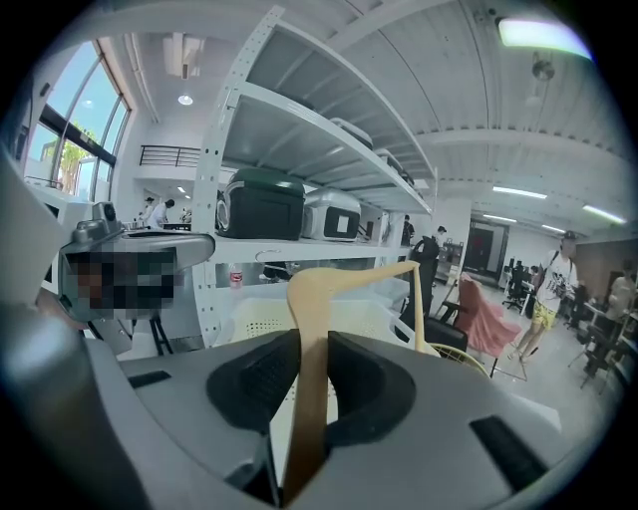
Of the spot at pixel (426, 206) and the spot at pixel (254, 147), the one sitting further away is the spot at pixel (426, 206).
The spot at pixel (249, 154) has a depth from the camera of 64.4 centimeters.
From the viewpoint of this photo, the spot at pixel (202, 325) is 30.3 centimeters away.
The actual distance between the spot at pixel (447, 280) and the spot at pixel (426, 206) is close to 380.9 centimeters.
The camera sees the spot at pixel (447, 280) at a depth of 349.8 centimeters.
